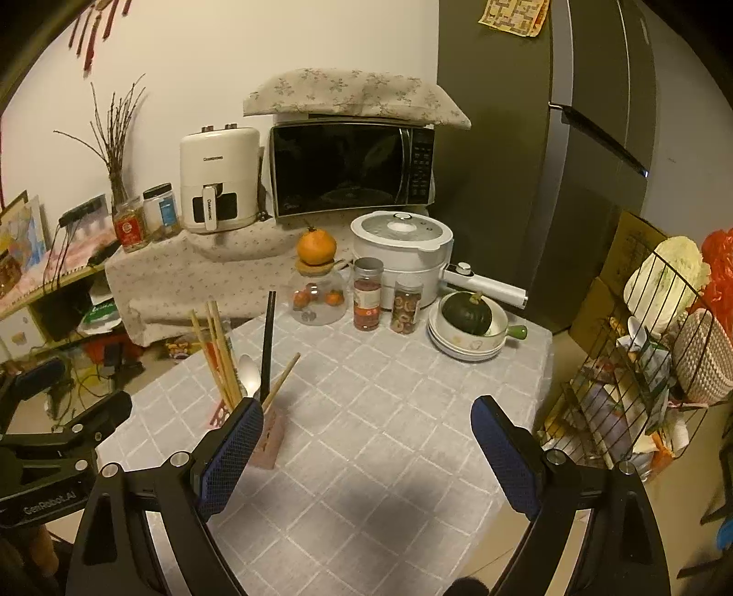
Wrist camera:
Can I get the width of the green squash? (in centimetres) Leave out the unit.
9.9

